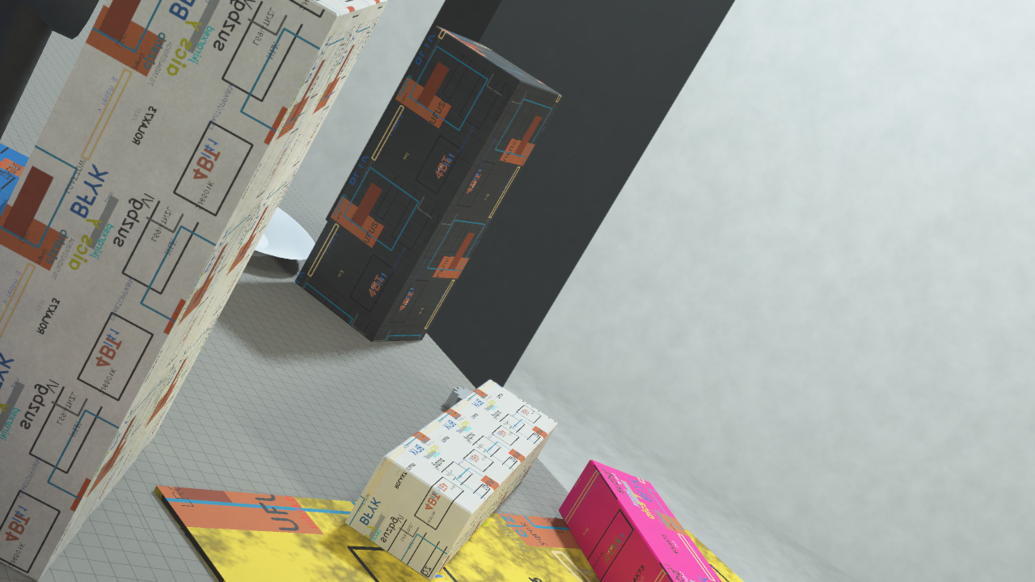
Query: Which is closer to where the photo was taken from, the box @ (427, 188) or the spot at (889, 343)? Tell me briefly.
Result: The box @ (427, 188).
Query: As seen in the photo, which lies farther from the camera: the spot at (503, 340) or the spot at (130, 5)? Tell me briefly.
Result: I'd go with the spot at (503, 340).
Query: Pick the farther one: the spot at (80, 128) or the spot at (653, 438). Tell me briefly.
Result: Looks like the spot at (653, 438).
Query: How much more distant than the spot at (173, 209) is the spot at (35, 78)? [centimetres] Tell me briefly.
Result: 58.8 centimeters, approximately.
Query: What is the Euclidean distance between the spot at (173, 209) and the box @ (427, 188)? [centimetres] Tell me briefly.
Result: It's about 44.3 centimeters.
